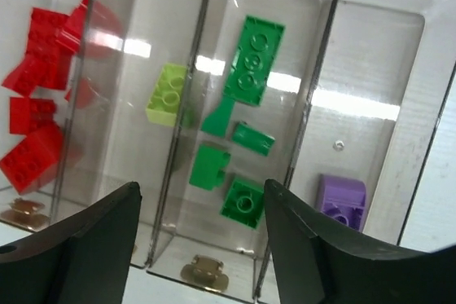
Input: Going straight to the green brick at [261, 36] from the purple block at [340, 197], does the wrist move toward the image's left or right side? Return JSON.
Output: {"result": "left"}
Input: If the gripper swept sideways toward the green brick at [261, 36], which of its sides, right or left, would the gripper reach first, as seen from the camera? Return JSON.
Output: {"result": "left"}
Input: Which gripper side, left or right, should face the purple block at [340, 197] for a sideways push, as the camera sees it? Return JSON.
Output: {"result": "right"}
